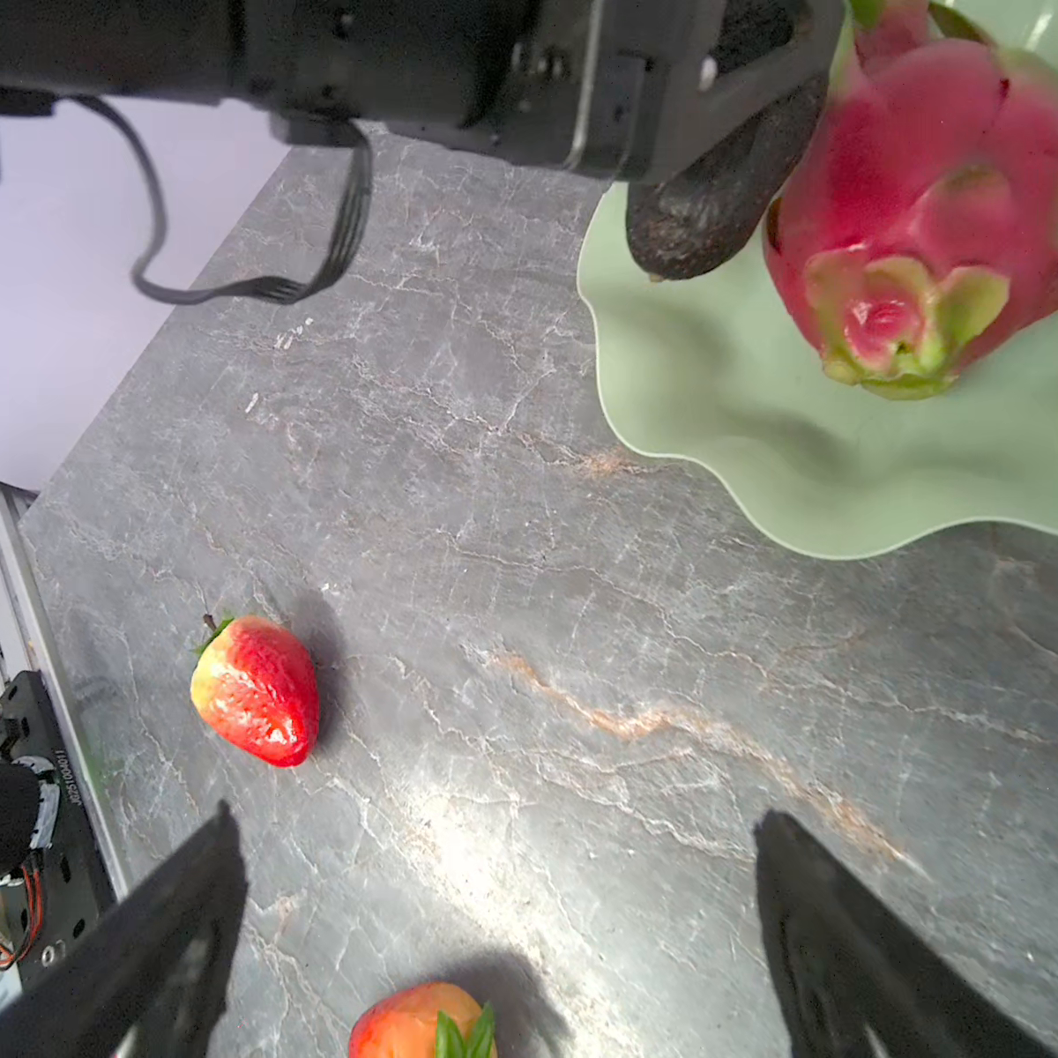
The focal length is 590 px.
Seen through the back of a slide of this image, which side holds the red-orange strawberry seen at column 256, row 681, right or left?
right

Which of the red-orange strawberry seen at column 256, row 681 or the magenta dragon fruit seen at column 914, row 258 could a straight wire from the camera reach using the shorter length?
the magenta dragon fruit

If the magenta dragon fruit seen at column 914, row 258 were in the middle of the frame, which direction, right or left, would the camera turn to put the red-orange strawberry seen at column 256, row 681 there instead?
left

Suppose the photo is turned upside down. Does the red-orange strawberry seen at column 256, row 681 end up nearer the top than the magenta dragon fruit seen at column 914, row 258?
yes

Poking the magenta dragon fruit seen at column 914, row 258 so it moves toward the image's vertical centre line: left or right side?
right

